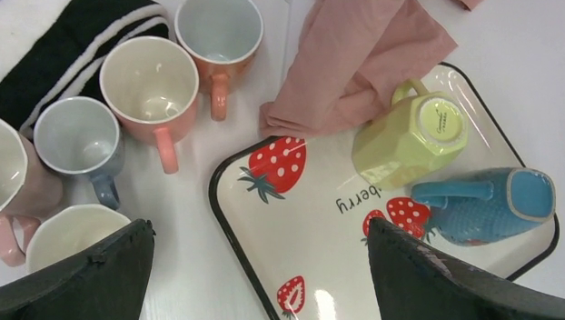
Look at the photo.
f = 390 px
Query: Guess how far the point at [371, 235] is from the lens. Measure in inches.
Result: 5.6 in.
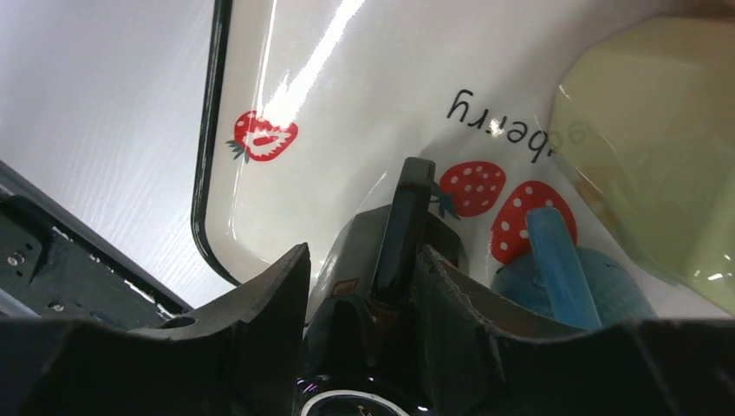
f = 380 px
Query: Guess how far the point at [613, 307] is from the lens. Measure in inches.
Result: 6.5 in.
